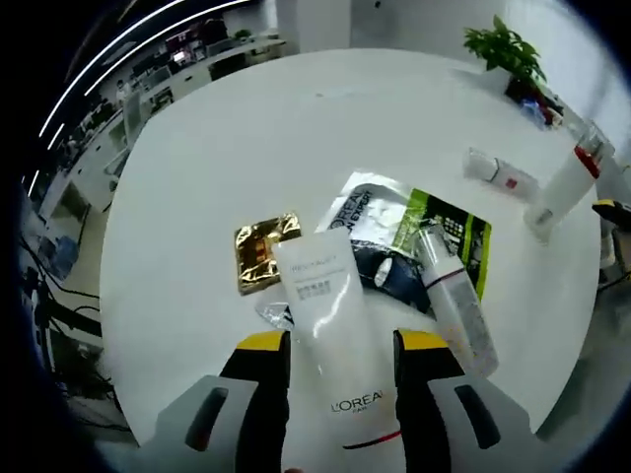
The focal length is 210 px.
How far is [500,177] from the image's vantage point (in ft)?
0.64

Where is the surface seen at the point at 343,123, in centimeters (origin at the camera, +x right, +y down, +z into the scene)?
(1.1, -17.3, 26.9)

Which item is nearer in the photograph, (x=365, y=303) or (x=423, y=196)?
(x=365, y=303)

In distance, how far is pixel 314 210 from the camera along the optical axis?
194 mm

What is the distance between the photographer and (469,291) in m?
0.12

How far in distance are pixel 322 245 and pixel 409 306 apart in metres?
0.08

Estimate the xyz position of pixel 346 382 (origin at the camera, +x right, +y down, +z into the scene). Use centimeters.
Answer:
(0.6, 8.1, 10.2)

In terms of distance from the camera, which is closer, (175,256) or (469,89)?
(175,256)

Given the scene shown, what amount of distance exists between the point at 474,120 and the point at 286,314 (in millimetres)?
469

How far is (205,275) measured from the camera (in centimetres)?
16.4

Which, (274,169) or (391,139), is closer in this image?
(274,169)

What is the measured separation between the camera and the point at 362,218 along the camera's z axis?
0.605 ft

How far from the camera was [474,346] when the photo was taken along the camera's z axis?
10.2 cm

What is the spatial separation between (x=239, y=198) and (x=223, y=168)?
7.0 centimetres

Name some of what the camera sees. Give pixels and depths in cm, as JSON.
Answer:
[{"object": "white tube", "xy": [330, 326], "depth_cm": 12.3}]

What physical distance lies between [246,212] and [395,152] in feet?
0.61

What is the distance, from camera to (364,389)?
98mm

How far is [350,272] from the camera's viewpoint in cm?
14.5
